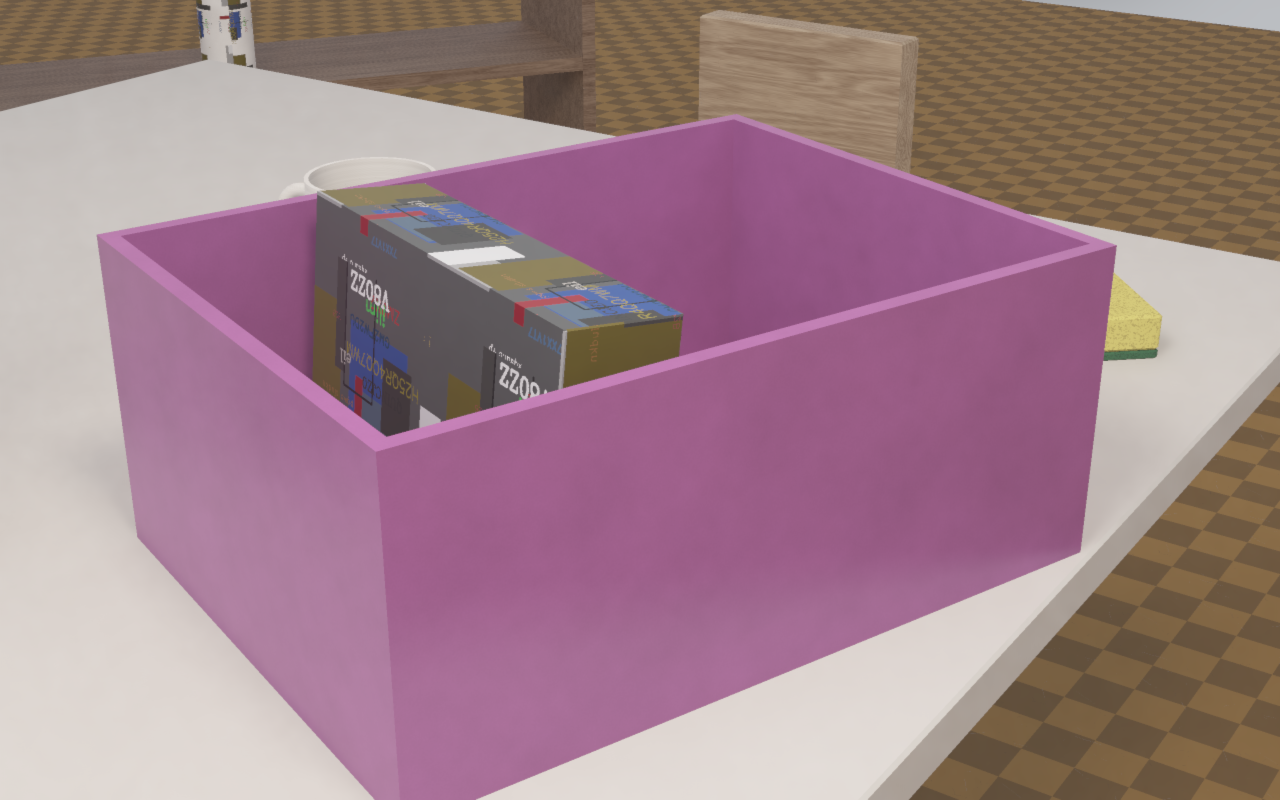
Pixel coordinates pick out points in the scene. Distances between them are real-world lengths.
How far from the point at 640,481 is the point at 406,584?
11.0 cm

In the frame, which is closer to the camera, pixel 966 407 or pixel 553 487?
pixel 553 487

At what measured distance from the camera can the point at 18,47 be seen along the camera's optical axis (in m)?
4.937

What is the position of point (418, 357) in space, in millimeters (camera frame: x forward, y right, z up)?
(822, -105, 20)

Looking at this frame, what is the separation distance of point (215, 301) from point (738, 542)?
31.7 cm

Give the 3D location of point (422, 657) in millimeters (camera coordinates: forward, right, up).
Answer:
(677, -85, -101)

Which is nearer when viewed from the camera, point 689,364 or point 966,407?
point 689,364

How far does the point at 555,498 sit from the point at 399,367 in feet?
0.592

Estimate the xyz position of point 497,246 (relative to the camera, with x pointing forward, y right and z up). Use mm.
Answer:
(821, -68, 73)

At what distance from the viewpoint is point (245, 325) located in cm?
91.0

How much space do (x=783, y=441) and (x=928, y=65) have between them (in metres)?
4.154

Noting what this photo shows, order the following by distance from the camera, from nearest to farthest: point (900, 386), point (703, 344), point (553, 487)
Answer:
1. point (553, 487)
2. point (900, 386)
3. point (703, 344)

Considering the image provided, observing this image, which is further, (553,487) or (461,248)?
(461,248)

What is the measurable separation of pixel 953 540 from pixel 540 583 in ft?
0.793

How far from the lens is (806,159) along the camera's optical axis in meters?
1.006

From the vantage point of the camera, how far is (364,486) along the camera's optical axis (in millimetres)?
648

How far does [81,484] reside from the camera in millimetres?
982

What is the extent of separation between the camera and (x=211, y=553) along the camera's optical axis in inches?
32.44

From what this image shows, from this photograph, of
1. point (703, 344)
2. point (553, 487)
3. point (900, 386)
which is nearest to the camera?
point (553, 487)

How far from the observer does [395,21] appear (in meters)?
5.258

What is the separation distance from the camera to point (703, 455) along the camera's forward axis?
2.388 feet

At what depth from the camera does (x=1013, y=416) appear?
839mm

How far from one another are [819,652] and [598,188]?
33.1 cm
